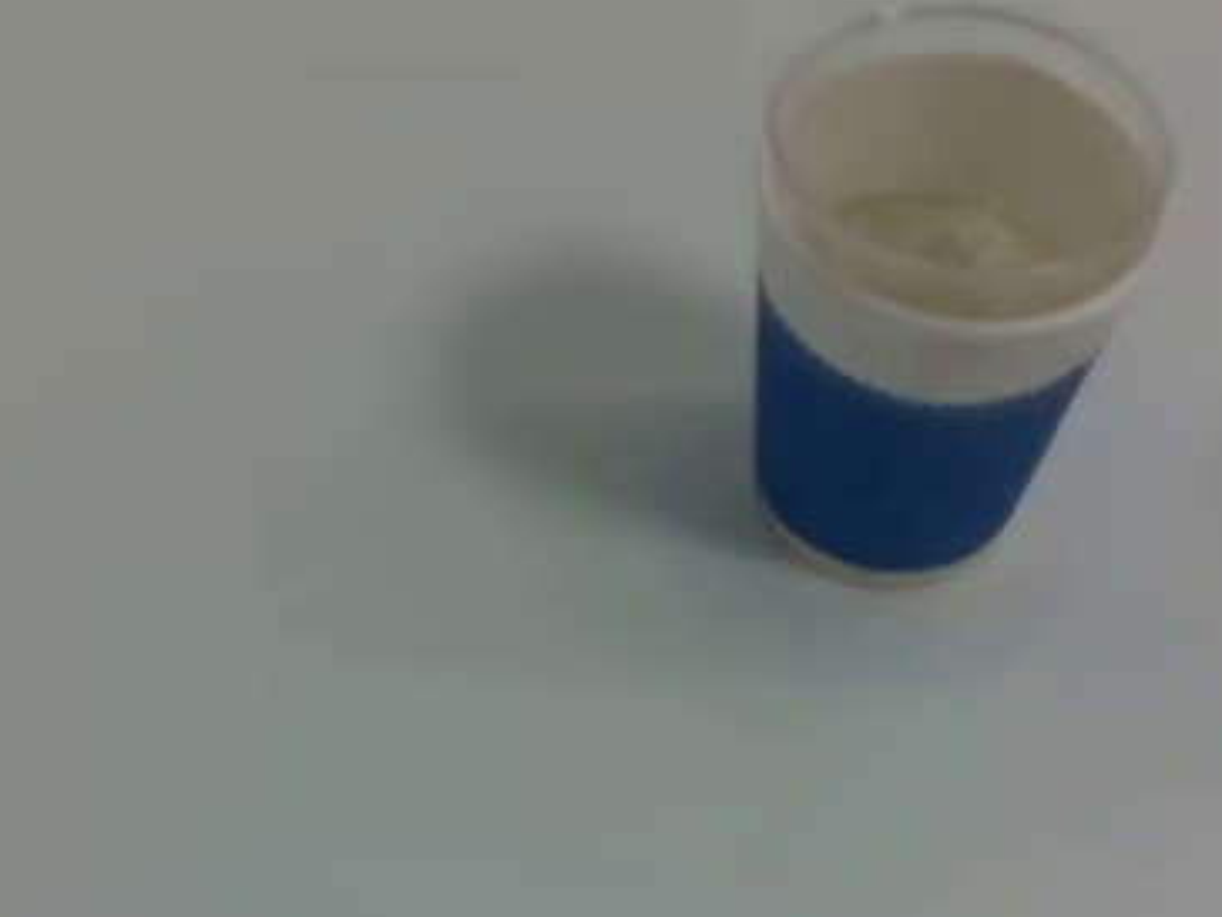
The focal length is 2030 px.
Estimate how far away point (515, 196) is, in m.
0.473
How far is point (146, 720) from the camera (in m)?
0.395
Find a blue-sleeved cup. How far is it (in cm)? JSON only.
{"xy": [965, 169], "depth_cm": 35.8}
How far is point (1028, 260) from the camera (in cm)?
35.8
